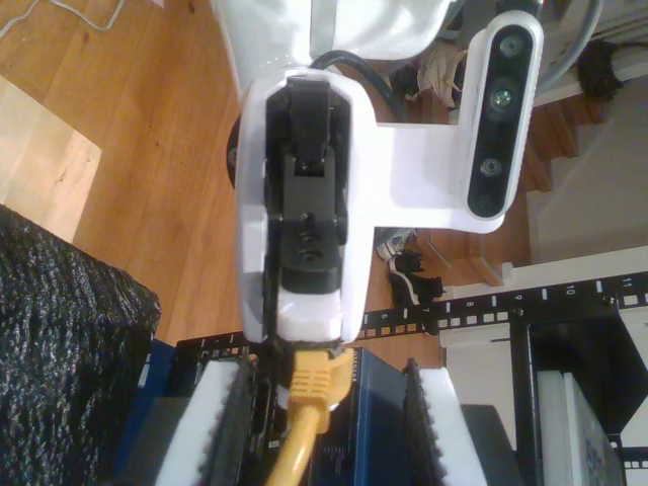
In this picture, how far from the camera is pixel (577, 147)?
Answer:
5.33 m
In this picture, how far from the camera is pixel (629, 224)?
Answer:
4.63 m
In this picture, how far from the camera is pixel (207, 107)?
Answer:
2.51 m
